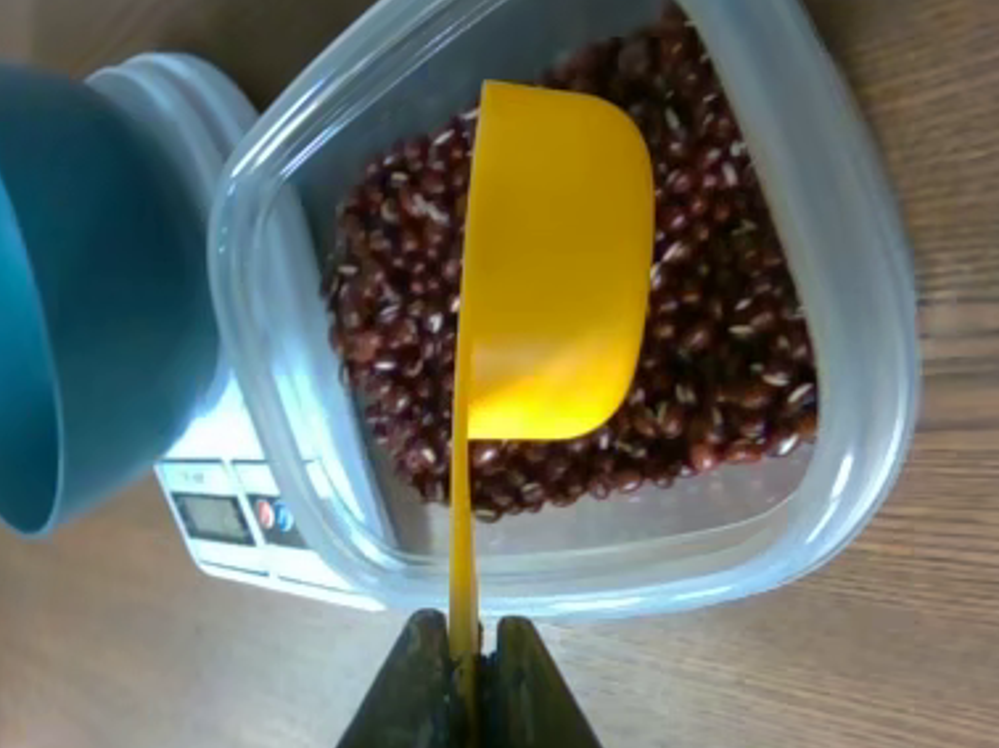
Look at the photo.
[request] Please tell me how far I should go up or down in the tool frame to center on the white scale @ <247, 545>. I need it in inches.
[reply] Down by 6.4 in.
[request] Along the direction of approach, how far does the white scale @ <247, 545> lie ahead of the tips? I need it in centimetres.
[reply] 22.9 cm.
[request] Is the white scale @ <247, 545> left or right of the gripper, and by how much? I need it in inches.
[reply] Left by 4.1 in.
